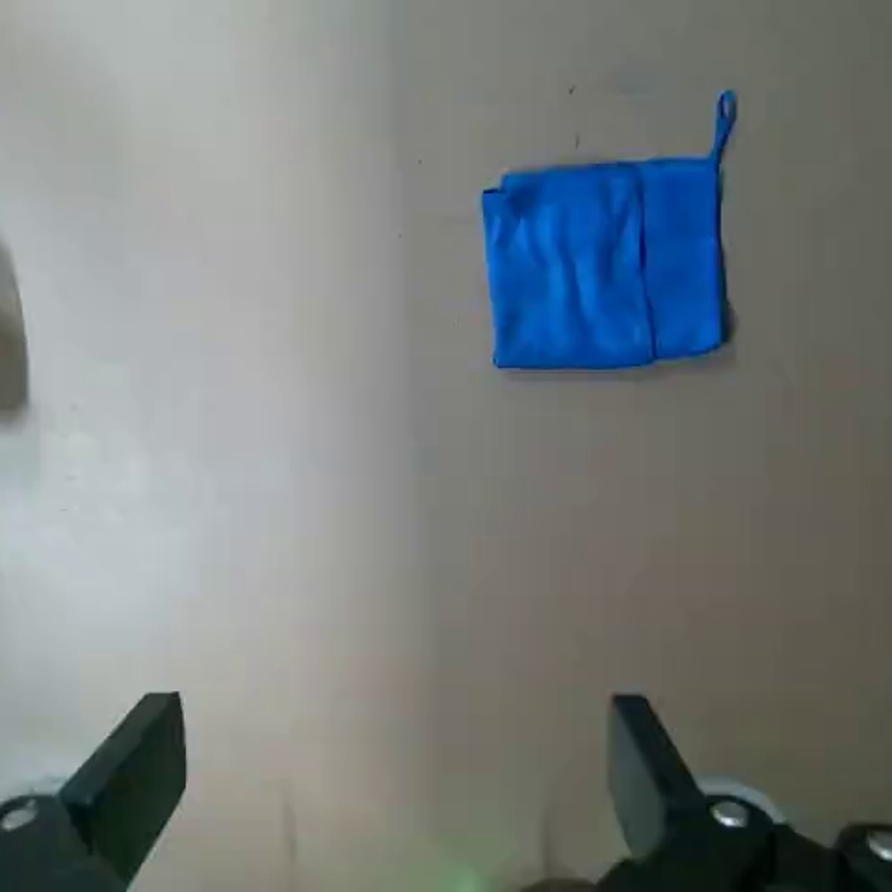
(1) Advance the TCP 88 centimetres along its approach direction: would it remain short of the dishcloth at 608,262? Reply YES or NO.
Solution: NO
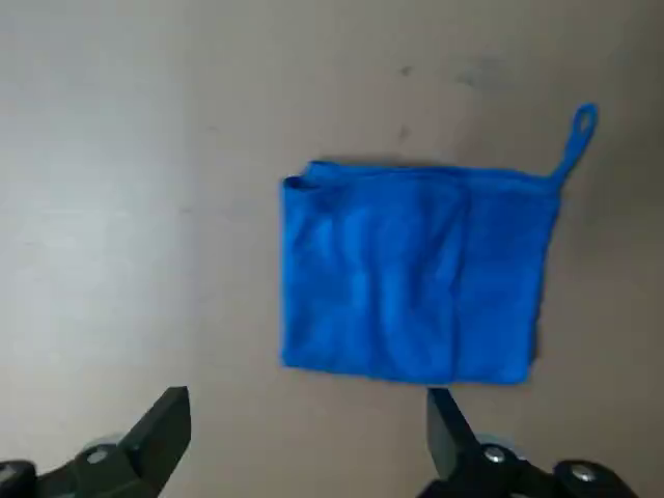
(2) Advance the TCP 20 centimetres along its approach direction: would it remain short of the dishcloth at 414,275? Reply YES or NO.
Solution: NO
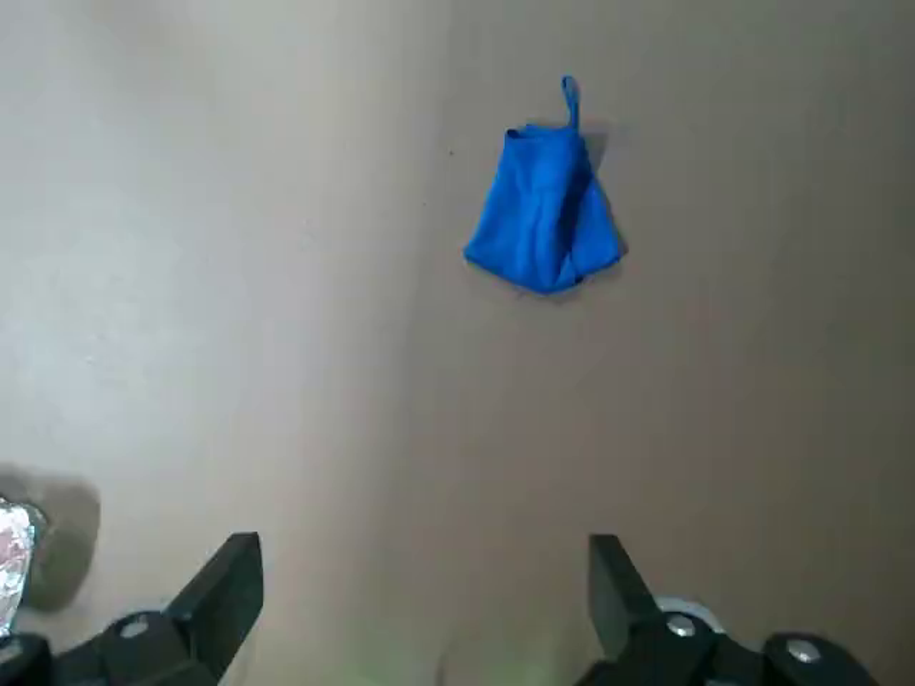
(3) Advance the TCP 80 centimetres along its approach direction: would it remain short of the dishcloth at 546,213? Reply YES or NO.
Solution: NO
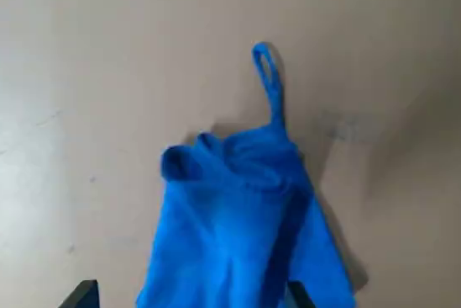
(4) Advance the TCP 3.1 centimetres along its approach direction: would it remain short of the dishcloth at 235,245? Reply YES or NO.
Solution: YES
